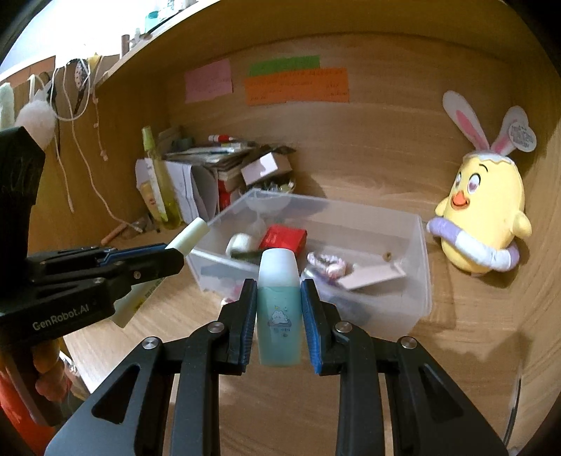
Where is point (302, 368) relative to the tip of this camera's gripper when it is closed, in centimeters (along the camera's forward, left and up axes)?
(4.8, -2.4, -9.3)

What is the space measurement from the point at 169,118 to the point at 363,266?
0.595 m

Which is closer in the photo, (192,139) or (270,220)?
(270,220)

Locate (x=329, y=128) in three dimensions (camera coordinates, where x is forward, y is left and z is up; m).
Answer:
(0.354, -0.097, 0.190)

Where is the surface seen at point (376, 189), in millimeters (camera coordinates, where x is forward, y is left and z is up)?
(373, -188, 82)

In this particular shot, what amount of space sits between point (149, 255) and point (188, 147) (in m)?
0.448

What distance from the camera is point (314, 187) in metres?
0.430

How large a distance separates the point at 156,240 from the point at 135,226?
11.9 cm

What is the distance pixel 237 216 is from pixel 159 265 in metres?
0.194

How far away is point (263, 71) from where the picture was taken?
33.7cm

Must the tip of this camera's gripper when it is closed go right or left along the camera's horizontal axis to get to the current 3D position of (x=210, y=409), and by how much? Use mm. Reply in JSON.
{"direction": "left", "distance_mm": 19}

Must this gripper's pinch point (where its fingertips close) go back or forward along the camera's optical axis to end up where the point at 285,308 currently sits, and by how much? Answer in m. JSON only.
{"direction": "back", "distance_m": 0.022}

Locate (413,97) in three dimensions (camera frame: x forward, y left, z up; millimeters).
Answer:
(252, -225, 224)

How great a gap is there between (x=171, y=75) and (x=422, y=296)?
26.68 inches

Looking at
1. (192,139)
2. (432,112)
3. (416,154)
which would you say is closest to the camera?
(432,112)

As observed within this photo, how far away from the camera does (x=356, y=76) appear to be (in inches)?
10.92

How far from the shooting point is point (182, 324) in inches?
9.06

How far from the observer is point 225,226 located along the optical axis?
293mm

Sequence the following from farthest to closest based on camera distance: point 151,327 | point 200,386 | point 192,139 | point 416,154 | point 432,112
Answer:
point 192,139
point 416,154
point 432,112
point 151,327
point 200,386

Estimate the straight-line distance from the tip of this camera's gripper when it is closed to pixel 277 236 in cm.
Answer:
18.8

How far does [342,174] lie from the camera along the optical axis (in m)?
0.389

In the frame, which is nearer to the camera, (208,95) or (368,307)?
(368,307)

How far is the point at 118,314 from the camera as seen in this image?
0.371ft

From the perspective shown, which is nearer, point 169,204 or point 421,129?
point 421,129

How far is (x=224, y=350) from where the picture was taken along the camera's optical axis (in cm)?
7.1

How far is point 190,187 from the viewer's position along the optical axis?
348 millimetres

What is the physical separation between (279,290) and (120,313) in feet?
0.370
